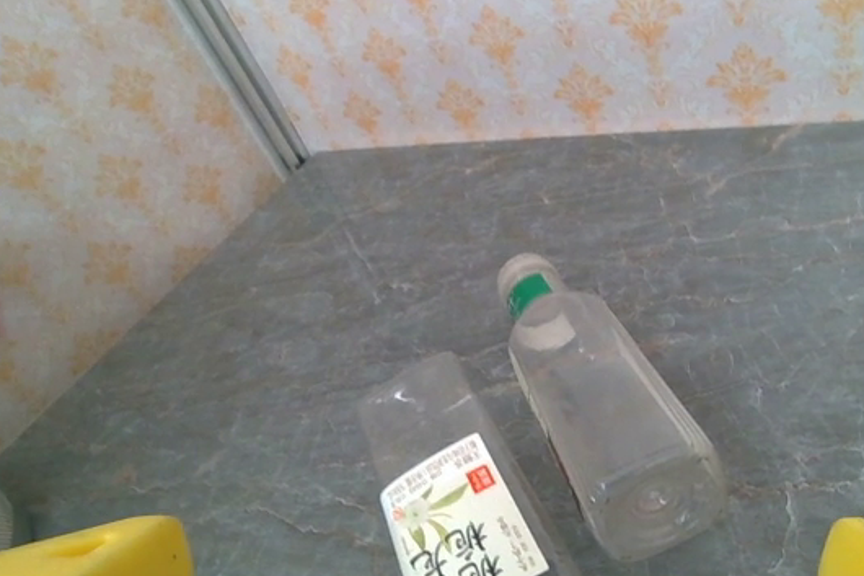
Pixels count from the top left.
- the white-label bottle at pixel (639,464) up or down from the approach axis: down
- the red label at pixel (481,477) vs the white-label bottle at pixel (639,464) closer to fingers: white-label bottle
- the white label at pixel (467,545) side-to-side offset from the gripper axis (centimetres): 1.6 to the left
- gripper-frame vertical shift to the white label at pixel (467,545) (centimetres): 13.5 down
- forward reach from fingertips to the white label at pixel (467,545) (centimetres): 12.9
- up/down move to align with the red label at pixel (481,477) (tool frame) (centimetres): 12.4 down
